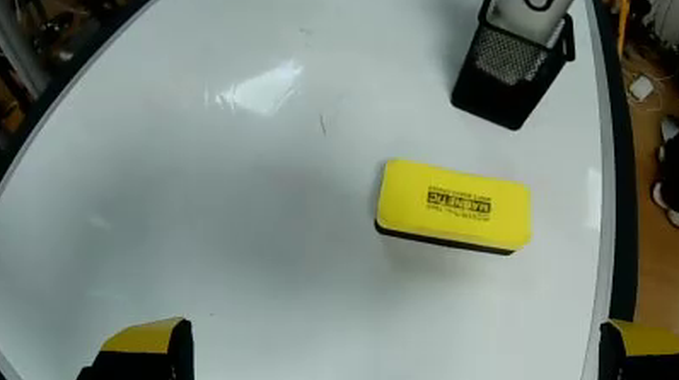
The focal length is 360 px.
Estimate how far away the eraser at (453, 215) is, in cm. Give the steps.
Physical size ≈ 5.1 cm
Endpoints: (449, 244), (461, 173)
Size in the image = √((461 − 449)² + (244 − 173)²) = 72 px
Depth = focal length × physical size ÷ size in the image = 360 × 5.1 ÷ 72 = 25.5 cm
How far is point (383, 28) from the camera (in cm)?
36.7
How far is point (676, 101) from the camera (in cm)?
171.5
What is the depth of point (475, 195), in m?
0.249
